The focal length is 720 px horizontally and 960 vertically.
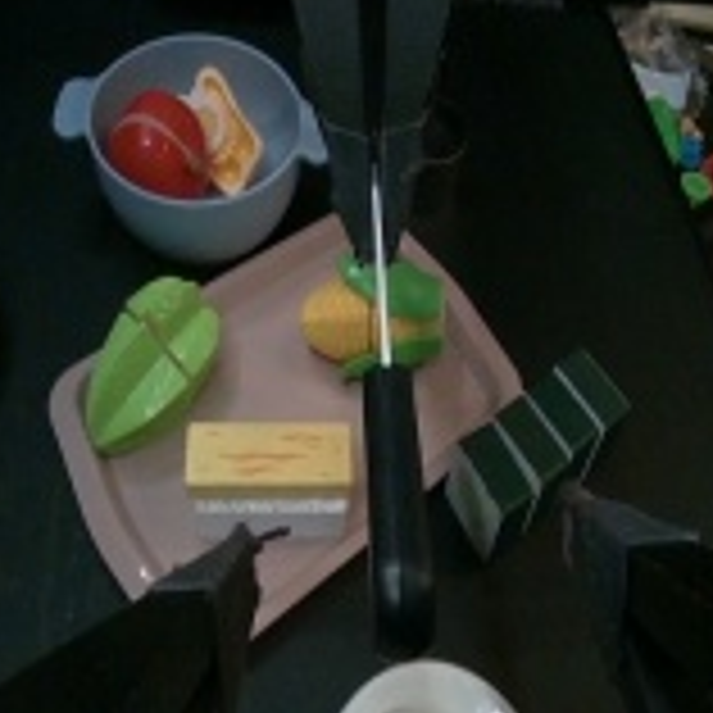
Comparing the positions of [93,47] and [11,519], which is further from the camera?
[93,47]

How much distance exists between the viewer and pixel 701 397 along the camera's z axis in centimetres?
47.6

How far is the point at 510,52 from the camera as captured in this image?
658 millimetres

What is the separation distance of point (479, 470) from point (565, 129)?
316 mm

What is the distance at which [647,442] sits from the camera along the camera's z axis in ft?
1.488

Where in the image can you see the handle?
(397, 510)

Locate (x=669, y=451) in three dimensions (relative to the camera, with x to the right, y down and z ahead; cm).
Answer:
(20.5, 4.6, 45.1)

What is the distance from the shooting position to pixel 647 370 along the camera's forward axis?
48.5 centimetres

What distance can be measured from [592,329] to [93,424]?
1.086ft

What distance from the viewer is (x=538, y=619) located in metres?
0.386

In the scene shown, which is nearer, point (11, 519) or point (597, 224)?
point (11, 519)

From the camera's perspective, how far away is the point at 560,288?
0.517 meters

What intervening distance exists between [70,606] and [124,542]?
0.036 m

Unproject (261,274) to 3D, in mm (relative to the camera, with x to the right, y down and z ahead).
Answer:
(-63, -40, 484)

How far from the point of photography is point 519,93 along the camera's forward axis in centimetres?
63.0

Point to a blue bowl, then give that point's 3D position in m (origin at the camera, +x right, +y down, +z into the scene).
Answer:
[183, 143], at (-0.114, -0.106, 0.492)

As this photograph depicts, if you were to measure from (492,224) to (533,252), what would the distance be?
3.5 cm

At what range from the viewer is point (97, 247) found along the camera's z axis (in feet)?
1.649

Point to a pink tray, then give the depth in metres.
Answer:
(161, 483), 0.410 metres
